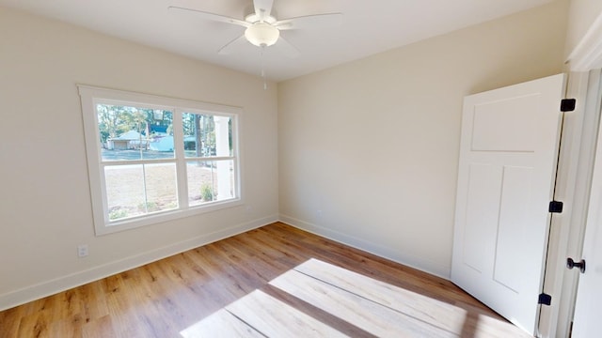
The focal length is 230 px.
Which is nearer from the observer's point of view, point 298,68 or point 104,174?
point 104,174

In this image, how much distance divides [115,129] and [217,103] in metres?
1.28

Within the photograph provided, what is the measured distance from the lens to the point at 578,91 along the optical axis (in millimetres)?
1562

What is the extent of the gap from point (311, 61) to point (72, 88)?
8.67 ft

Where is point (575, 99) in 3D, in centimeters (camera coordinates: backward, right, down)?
(-158, 187, -48)

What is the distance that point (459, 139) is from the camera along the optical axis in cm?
237

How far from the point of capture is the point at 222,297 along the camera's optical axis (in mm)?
2252

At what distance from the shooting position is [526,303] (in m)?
1.80

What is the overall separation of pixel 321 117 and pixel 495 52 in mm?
2103

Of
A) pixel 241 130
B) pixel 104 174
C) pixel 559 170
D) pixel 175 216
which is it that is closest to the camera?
pixel 559 170

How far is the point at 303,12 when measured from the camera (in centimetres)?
202

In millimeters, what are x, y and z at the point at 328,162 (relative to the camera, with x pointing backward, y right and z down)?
(-3582, 428, -94)

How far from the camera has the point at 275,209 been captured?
4.43 metres

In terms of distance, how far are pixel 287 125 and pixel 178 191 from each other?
204 cm

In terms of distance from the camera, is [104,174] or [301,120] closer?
[104,174]

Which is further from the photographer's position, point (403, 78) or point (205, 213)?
point (205, 213)

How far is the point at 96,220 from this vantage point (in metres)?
2.49

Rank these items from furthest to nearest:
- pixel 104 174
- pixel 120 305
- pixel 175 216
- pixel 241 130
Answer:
pixel 241 130
pixel 175 216
pixel 104 174
pixel 120 305

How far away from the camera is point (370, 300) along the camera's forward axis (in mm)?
2186

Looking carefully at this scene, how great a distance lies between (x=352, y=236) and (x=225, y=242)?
1.88 meters

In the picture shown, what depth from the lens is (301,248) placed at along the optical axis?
3.29 metres

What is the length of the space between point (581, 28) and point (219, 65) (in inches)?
140

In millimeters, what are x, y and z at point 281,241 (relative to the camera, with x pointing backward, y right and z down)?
(-3510, -292, 1103)
